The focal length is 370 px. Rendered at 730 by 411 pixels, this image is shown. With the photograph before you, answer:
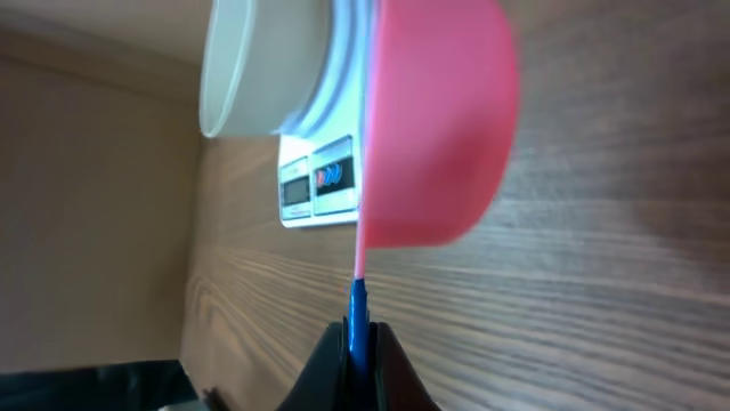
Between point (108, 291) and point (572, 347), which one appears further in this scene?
point (108, 291)

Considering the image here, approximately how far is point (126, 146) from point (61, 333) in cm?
45.0

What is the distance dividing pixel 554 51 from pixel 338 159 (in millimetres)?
162

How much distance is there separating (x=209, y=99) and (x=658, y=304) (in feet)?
1.184

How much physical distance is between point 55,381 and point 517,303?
118.4 centimetres

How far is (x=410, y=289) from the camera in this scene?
232 millimetres

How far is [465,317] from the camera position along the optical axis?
193 mm

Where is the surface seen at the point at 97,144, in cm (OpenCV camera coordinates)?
(-63.4, -14.5, 88.2)

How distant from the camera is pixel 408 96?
0.087m

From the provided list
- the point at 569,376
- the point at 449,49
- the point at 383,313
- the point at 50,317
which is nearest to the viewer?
the point at 449,49

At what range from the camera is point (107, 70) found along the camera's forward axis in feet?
2.978

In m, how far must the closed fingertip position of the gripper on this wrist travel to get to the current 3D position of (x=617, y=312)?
0.103

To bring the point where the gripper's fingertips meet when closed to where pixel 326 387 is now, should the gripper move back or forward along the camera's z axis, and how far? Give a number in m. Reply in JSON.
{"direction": "back", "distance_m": 0.033}

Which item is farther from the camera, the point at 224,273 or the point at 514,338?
the point at 224,273

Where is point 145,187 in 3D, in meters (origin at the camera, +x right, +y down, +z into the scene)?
(-0.543, -0.043, 0.926)

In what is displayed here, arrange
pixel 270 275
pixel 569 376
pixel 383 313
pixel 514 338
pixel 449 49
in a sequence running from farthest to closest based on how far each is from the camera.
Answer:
pixel 270 275 → pixel 383 313 → pixel 514 338 → pixel 569 376 → pixel 449 49

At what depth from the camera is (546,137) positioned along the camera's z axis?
0.166m

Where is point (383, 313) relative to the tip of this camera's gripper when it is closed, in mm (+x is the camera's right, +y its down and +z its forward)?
(16, 39, 156)

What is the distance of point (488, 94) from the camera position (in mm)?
90

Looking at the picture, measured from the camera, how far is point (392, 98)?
8.7 cm

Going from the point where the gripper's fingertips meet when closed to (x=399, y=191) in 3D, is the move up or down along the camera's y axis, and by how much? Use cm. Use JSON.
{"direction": "up", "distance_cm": 3.8}

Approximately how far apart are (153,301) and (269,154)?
2.146 ft

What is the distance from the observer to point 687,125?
0.124 meters

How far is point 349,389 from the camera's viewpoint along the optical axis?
0.072m

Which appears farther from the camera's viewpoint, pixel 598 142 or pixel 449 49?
pixel 598 142

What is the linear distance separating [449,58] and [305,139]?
0.257 m

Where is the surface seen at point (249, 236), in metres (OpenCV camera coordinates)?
(-0.160, 0.046, 0.530)
